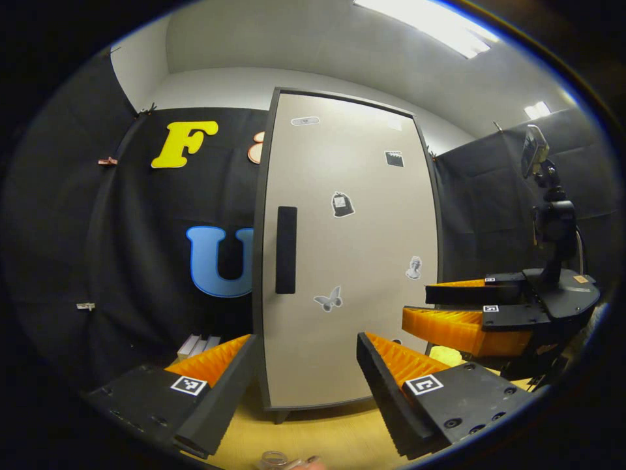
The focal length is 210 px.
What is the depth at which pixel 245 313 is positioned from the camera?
0.707m

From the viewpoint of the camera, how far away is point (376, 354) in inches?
4.12

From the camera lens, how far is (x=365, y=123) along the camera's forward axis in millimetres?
410

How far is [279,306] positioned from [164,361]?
0.783 meters

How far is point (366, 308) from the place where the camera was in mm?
345

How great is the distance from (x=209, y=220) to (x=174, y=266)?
248 mm

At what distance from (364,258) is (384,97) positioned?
75.42 inches

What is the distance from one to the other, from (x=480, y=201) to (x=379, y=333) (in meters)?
1.165

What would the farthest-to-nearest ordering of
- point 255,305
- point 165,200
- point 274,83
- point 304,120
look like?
point 274,83 > point 165,200 > point 304,120 > point 255,305

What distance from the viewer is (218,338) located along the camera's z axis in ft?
1.691

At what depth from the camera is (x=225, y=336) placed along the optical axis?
0.664m

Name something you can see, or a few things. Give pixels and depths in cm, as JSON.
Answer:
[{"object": "closed cabinet door", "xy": [347, 254], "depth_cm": 35.3}, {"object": "dark vertical handle", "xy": [285, 250], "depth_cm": 32.9}]

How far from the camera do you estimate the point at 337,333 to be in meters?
0.331

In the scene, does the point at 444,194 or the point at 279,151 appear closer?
the point at 279,151

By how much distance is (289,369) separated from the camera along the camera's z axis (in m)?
0.306

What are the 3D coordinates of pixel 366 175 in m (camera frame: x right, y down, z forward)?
(0.104, -0.131, 0.384)

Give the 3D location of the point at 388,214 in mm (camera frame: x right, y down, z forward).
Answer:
(146, -45, 380)

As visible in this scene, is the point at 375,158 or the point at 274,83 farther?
the point at 274,83
